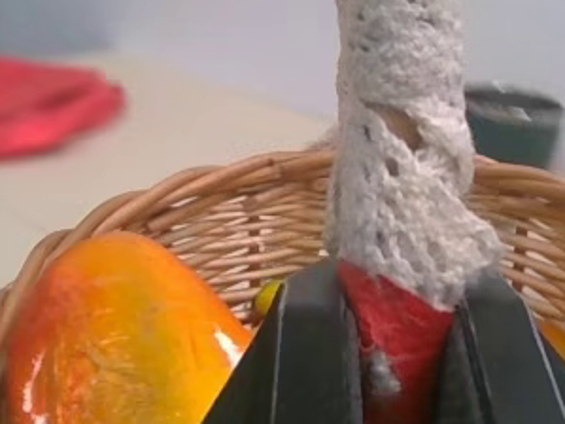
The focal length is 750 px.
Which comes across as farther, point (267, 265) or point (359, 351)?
point (267, 265)

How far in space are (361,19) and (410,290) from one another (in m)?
0.029

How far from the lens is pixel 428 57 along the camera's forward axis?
7.7cm

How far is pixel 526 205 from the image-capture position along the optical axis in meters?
0.266

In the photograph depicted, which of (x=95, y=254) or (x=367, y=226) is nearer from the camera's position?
(x=367, y=226)

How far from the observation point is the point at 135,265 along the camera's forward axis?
0.187 metres

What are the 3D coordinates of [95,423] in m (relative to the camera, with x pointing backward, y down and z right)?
(-0.150, 0.042, -0.037)

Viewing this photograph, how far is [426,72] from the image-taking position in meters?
0.077

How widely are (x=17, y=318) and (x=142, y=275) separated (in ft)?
0.103

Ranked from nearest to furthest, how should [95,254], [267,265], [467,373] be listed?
[467,373], [95,254], [267,265]

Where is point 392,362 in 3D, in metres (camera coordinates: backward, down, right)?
(-0.075, 0.015, 0.011)

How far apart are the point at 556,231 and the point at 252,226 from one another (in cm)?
11.3

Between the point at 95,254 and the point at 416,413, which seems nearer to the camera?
the point at 416,413

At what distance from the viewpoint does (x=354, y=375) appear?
0.067 metres

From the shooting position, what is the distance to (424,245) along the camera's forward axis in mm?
76

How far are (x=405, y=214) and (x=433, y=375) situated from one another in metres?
0.017

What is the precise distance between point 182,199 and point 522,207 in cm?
12.2

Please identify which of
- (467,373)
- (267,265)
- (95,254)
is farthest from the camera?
(267,265)

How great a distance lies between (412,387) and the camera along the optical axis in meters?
0.076

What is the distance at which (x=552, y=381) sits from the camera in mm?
66

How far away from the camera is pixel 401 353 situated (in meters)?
0.075

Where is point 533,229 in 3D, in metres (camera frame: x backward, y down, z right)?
(-0.266, 0.006, 0.092)
